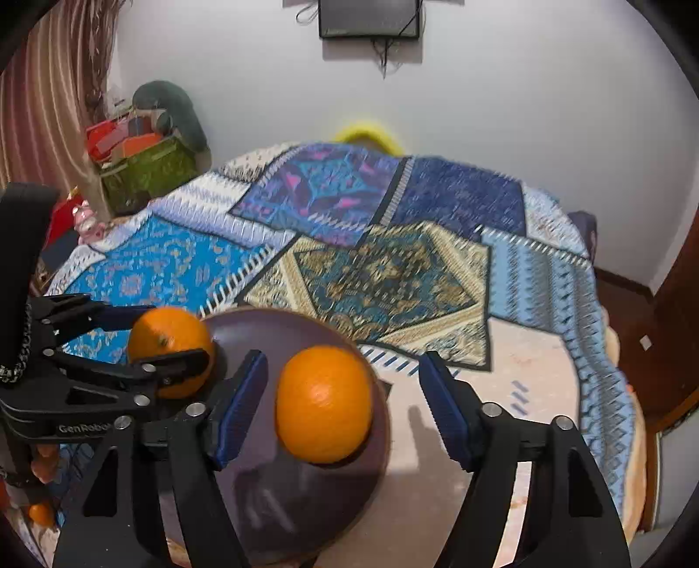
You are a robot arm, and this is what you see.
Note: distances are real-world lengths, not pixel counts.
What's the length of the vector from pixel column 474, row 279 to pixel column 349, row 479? 9 in.
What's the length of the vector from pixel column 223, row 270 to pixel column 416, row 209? 10 in.
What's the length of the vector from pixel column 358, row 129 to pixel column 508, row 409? 46 in.
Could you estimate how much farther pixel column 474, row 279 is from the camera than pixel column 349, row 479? 6 in.
